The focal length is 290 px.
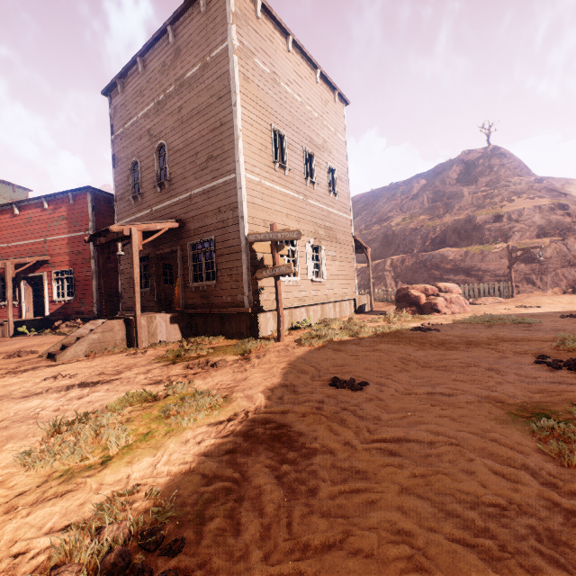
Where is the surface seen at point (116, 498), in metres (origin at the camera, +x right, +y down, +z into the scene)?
(-1.23, 1.51, 2.07)

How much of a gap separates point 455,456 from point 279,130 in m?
10.6

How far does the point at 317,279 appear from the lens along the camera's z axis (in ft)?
38.1

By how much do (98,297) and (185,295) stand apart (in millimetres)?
6712

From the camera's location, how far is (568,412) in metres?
3.09

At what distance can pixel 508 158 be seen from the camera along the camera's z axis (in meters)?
39.9

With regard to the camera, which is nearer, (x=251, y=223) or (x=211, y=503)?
(x=211, y=503)

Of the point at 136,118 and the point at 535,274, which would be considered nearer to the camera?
the point at 136,118

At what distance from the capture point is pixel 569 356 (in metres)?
5.01

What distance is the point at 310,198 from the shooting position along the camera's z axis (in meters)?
11.7

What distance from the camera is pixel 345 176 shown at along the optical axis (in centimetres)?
1464

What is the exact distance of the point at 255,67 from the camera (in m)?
9.36

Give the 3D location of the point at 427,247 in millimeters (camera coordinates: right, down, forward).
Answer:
(13120, -3839, 27000)

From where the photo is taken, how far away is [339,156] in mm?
14227

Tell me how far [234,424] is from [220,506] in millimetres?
1326

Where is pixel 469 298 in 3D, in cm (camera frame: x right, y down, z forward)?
(1110, 63, 1762)

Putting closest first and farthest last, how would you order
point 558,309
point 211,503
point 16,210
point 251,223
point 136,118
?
point 211,503 → point 251,223 → point 558,309 → point 136,118 → point 16,210

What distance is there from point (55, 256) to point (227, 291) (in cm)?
1154

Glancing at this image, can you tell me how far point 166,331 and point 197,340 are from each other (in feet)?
4.34

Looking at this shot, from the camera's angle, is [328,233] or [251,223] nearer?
[251,223]

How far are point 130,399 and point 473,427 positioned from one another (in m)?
4.20

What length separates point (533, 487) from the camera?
2.01m

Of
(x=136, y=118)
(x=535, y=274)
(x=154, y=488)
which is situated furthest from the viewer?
(x=535, y=274)
